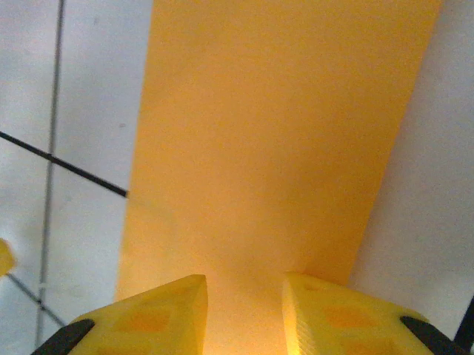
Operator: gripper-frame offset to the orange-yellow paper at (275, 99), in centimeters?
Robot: Right by 1 cm / up by 5 cm / forward by 3 cm
